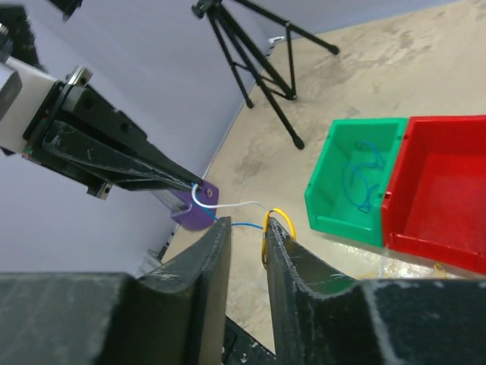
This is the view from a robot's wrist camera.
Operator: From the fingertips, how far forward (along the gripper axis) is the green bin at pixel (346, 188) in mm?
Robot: 247 mm.
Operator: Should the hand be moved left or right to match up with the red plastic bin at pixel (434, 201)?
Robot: Right.
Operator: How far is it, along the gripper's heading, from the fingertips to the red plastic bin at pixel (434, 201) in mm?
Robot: 170 mm.
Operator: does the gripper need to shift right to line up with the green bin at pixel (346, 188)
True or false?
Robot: True.
